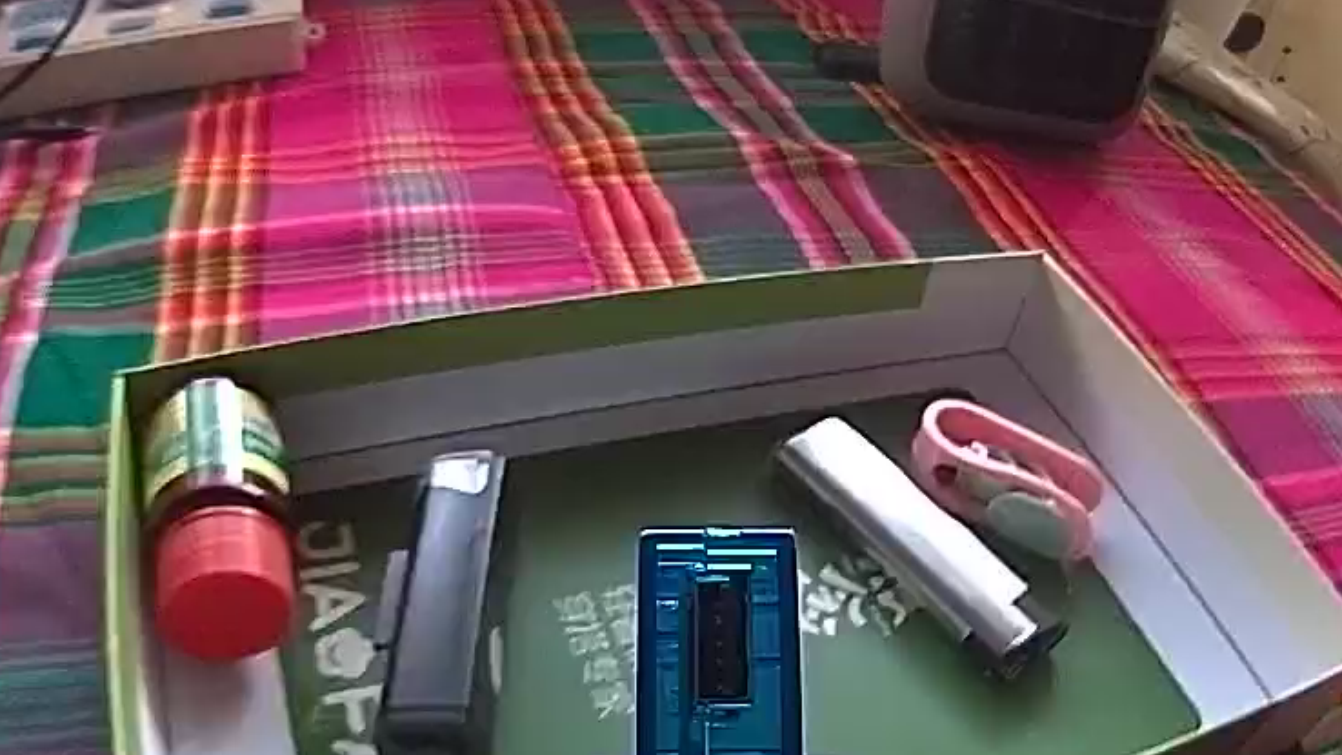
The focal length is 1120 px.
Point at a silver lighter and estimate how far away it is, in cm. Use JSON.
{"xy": [919, 552], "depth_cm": 24.6}
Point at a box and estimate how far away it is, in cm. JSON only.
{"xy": [1182, 433], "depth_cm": 26.0}
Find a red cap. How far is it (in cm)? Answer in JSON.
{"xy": [219, 524], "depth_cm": 20.0}
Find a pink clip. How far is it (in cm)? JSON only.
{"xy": [1010, 479], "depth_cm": 25.7}
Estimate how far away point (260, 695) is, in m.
0.21
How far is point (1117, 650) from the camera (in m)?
0.25
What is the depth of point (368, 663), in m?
0.22
